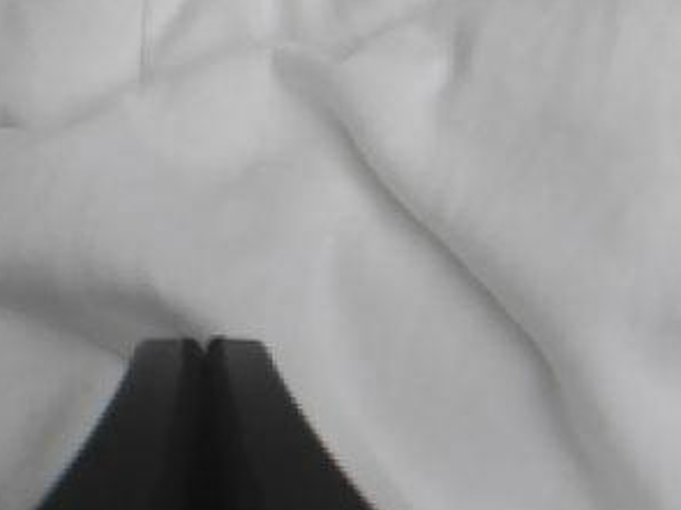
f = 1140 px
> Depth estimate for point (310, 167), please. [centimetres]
approx. 19.0 cm
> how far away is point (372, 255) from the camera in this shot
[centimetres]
approx. 19.0 cm
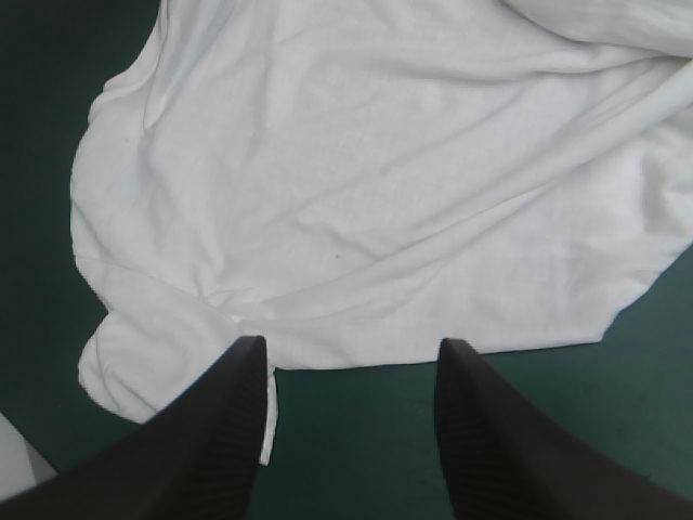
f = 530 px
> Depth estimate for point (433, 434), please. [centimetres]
approx. 30.1 cm
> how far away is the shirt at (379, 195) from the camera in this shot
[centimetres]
approx. 34.4 cm
